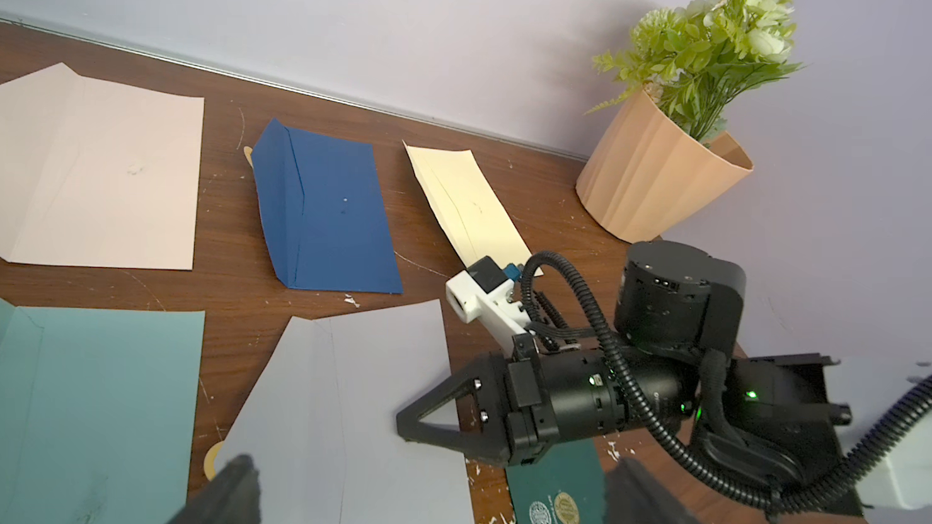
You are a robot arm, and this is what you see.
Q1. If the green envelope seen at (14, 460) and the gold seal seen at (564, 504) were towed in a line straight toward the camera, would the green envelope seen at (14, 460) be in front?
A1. yes

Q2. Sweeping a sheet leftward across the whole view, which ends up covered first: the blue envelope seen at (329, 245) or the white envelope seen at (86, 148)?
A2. the blue envelope

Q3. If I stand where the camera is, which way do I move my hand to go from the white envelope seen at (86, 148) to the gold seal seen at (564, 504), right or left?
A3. right

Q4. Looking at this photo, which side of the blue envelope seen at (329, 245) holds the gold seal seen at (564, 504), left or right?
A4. right

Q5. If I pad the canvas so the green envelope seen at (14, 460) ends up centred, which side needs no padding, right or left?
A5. right

